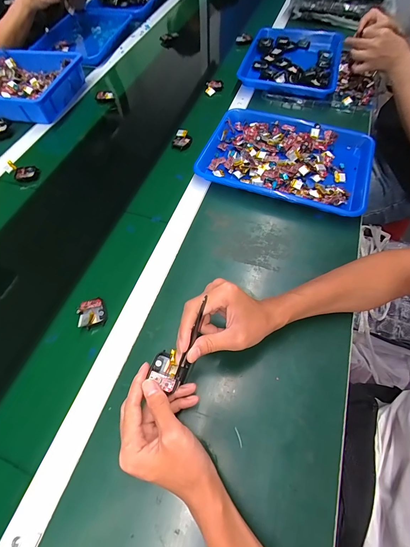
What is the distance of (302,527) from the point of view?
11.75 inches

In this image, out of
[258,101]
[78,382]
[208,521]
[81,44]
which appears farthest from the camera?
[81,44]

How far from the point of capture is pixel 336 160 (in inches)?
22.86

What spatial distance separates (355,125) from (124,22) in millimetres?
855

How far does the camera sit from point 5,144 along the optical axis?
0.677 metres

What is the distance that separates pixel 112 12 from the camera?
1.009 m

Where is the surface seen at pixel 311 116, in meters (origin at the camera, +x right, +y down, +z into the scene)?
(0.279, -0.413, 0.732)

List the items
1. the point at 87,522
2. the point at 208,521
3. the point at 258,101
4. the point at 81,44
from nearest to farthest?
the point at 208,521 < the point at 87,522 < the point at 258,101 < the point at 81,44

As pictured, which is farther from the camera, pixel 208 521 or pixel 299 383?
pixel 299 383

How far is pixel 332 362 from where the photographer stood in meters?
0.386

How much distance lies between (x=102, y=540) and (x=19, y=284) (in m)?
0.929

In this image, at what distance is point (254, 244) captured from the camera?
49.3 cm

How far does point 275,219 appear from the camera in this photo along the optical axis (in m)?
0.525

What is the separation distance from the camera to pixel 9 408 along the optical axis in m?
0.376

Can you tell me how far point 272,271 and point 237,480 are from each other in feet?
0.958

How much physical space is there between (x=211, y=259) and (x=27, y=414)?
1.118 feet

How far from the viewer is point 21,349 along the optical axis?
101.3 cm

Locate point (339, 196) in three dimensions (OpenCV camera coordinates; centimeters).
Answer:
(24.8, -14.2, 51.2)

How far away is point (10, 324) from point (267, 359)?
0.988 meters

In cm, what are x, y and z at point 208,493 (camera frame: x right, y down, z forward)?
(0.3, 20.9, 26.4)

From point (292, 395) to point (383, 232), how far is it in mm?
675

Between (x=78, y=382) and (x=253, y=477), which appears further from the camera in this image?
(x=78, y=382)

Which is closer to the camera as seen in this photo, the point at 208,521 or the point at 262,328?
the point at 208,521
